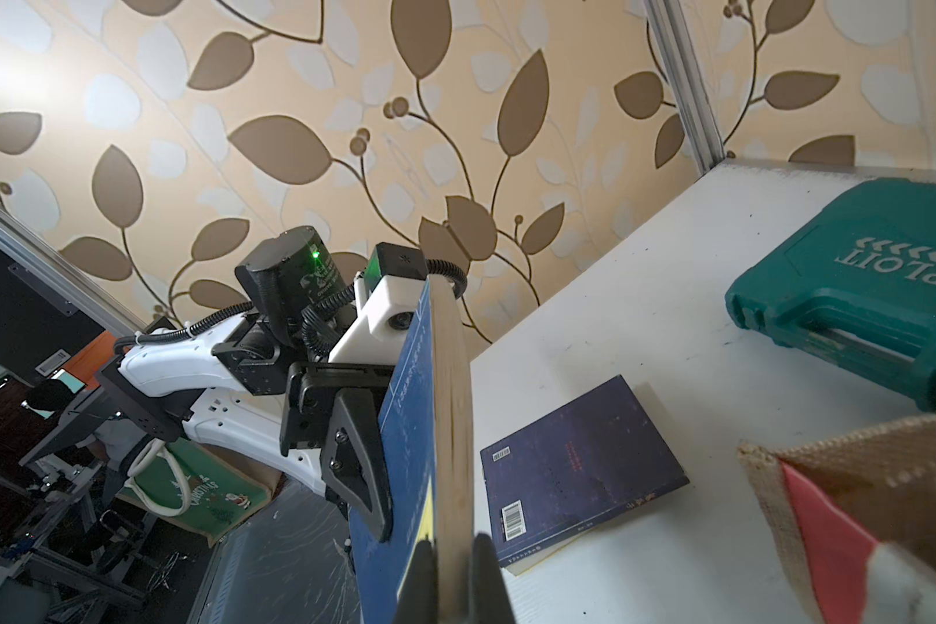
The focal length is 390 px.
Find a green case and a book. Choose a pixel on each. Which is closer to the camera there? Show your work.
Green case: at (872, 288), depth ≈ 33.7 cm
Book: at (590, 462), depth ≈ 42.7 cm
Compare the depths: 33.7 < 42.7
Closer to the camera: green case
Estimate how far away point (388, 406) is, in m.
0.204
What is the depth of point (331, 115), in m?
0.626
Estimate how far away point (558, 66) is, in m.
0.650
